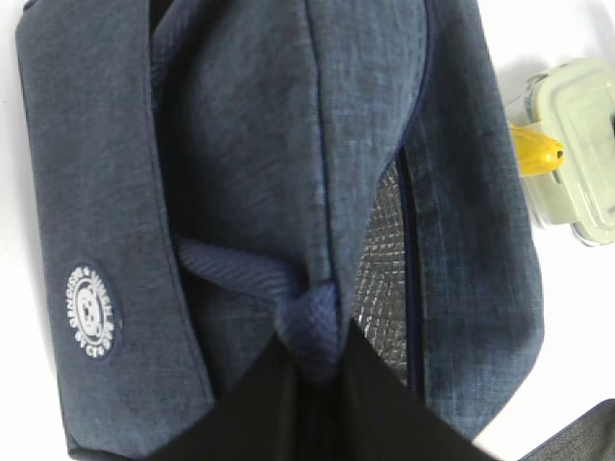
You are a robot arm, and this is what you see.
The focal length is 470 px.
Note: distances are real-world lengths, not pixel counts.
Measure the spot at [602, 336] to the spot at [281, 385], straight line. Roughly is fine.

Roughly 44 cm.

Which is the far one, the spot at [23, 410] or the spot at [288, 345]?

The spot at [23, 410] is the farther one.

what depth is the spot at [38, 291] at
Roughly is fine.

It's about 23 cm away.

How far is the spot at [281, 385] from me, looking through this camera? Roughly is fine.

Estimated at 8 cm.

